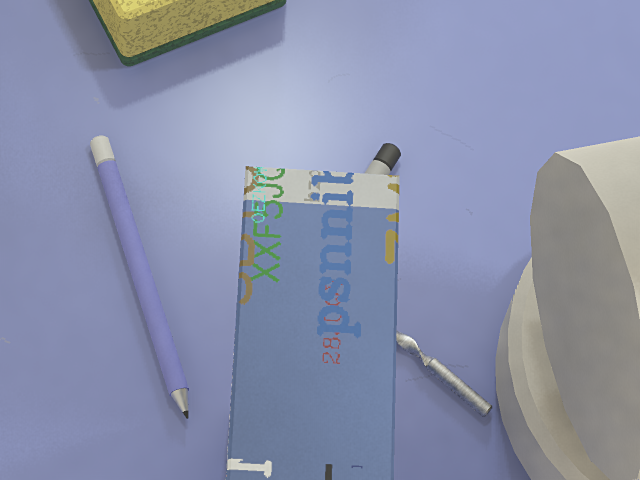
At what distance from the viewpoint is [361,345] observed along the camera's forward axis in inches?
17.01

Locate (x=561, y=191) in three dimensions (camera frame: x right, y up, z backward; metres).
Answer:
(0.073, 0.015, -0.541)

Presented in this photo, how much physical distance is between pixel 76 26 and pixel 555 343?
22.7 centimetres

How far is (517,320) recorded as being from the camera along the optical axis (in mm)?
603

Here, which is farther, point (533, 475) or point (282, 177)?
point (533, 475)

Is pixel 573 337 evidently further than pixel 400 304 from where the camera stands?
No

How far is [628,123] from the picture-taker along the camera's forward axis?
2.219ft

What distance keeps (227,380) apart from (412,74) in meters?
0.142

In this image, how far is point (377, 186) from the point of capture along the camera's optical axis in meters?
0.451

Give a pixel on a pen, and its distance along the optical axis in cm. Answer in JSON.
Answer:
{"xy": [141, 272], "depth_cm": 63.0}

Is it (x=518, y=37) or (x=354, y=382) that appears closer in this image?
(x=354, y=382)

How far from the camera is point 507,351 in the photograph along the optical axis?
60.2 cm

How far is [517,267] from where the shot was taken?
648mm

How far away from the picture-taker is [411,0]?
0.693 meters

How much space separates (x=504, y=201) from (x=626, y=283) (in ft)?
0.539

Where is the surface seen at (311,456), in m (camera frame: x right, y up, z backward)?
(-0.002, -0.051, -0.419)

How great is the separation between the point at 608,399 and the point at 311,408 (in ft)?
0.462

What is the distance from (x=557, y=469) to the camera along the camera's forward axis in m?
0.584
